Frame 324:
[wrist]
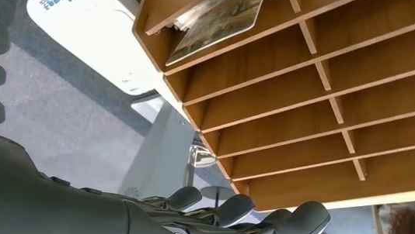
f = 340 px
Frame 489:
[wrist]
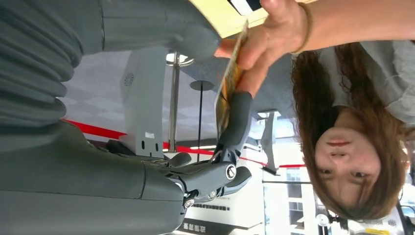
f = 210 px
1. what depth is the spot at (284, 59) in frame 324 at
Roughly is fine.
20 centimeters
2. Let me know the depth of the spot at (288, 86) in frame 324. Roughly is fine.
21 centimeters
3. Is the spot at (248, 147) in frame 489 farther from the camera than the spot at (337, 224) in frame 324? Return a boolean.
true
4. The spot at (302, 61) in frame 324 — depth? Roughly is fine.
19 centimeters
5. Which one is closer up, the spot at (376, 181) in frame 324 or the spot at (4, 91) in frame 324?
the spot at (376, 181) in frame 324
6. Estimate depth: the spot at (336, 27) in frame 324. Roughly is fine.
19 centimeters
